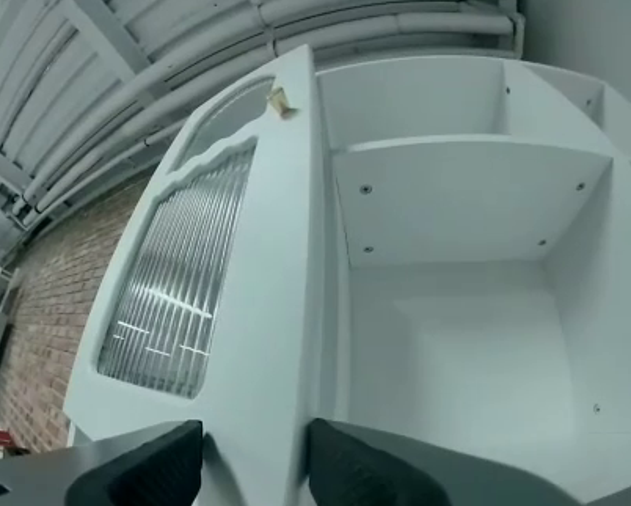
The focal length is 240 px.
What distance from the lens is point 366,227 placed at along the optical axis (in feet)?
1.202

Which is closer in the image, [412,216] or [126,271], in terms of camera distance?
[126,271]

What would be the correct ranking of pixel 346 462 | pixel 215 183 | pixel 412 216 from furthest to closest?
pixel 412 216, pixel 215 183, pixel 346 462

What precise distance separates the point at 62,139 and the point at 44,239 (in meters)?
1.055

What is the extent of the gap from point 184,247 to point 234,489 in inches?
6.95

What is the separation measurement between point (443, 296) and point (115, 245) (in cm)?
122.2

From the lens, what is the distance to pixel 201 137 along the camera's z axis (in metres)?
0.409

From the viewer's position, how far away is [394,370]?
34.7cm

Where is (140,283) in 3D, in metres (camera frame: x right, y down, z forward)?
(-0.190, 0.027, 0.214)

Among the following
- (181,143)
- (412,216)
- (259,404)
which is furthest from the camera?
(181,143)

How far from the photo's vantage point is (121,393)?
0.358 ft

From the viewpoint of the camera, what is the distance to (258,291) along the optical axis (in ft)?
0.381

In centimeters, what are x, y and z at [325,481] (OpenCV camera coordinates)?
(0.9, 8.4, 6.5)

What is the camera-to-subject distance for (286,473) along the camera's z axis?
0.069m

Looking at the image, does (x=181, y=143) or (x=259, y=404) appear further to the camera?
(x=181, y=143)

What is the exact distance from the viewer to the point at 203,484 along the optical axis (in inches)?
2.63

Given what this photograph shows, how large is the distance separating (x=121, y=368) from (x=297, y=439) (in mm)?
155

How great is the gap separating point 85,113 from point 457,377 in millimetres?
2360

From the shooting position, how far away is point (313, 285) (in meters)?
0.117

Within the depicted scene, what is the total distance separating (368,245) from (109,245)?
45.57 inches

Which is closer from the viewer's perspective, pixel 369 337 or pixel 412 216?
pixel 412 216

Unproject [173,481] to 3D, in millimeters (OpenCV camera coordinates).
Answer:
(-45, 77, 47)

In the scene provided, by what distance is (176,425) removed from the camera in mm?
67
